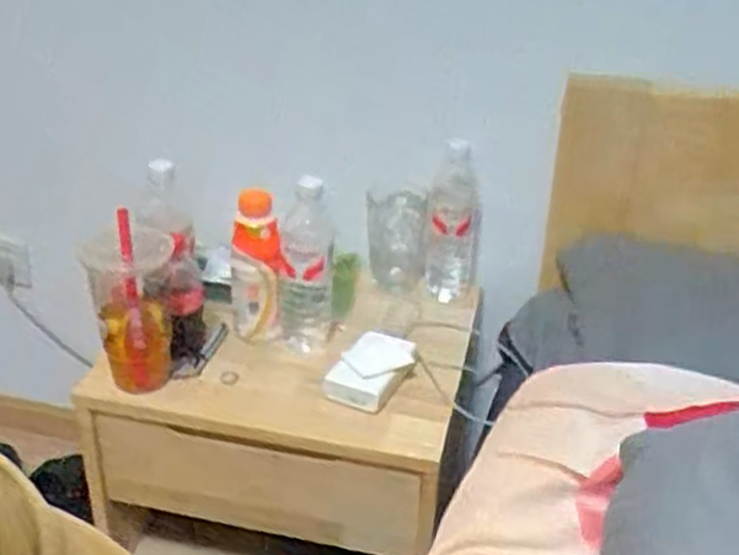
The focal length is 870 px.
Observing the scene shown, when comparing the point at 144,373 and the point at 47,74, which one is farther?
the point at 47,74

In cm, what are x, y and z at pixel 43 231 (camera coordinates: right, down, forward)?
(-54.4, -7.6, 142.5)

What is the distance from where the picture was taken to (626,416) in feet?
2.668

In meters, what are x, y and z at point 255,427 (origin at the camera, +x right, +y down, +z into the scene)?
(-0.129, 0.169, 0.969)

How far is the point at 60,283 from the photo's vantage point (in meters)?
1.426

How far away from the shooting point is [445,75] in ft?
3.132

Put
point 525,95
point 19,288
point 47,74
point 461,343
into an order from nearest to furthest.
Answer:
point 525,95 → point 461,343 → point 47,74 → point 19,288

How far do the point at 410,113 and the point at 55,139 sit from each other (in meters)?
0.632

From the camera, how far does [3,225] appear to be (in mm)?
1432

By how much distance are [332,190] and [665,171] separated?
0.448 metres

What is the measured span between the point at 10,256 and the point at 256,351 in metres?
0.602

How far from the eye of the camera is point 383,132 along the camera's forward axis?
3.654 ft

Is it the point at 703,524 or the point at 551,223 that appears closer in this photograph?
the point at 703,524

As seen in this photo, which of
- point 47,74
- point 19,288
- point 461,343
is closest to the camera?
point 461,343

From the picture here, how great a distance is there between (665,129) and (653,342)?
0.257 meters

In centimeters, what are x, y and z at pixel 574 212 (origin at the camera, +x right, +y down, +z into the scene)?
(30.2, -9.6, 129.9)

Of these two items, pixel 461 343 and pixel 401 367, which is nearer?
pixel 401 367

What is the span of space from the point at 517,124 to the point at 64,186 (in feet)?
2.533

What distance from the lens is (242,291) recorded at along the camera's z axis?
1.075 m

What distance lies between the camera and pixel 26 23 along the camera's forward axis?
1.250 meters

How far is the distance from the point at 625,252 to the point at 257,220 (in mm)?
460

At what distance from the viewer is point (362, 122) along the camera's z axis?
1125 mm

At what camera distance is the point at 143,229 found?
99.5 centimetres
